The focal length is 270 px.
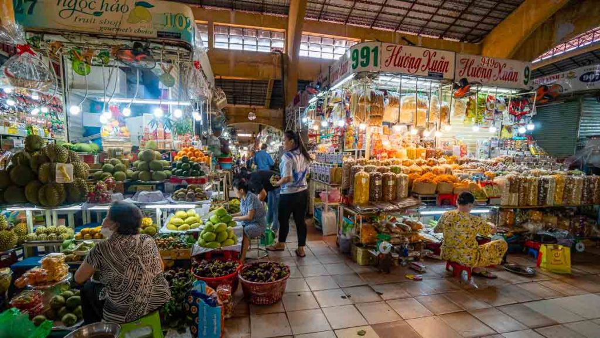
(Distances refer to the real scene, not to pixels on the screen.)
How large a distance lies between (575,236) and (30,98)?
10.7 metres

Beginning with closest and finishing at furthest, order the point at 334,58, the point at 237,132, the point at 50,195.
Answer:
the point at 50,195 → the point at 334,58 → the point at 237,132

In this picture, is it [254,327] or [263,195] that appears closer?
[254,327]

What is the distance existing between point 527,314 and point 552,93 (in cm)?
622

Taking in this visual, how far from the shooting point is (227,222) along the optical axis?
12.2 feet

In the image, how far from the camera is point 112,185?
354 cm

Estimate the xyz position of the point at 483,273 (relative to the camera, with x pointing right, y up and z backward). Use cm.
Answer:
(283, -160, -411)

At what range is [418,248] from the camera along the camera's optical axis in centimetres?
483

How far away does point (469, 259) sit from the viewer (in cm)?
373

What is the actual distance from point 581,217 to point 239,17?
12.1 meters

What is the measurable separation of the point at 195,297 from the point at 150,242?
2.51 feet

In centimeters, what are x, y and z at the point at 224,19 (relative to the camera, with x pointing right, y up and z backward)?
(-304, 598, -1070)

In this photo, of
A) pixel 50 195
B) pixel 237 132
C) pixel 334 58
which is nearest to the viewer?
pixel 50 195

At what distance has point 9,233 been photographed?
3.05m

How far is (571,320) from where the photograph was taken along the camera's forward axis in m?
3.01

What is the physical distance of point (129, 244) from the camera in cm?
202

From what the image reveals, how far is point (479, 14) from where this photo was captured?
10.3 meters

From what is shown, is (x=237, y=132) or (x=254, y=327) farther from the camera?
(x=237, y=132)

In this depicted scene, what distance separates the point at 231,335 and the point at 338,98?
5.05 m

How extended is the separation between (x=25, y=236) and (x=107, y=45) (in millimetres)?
2662

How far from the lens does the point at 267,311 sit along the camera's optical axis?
3111mm

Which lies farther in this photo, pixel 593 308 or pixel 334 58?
pixel 334 58

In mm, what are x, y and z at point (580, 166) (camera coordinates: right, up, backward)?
(8195, 77, -7801)
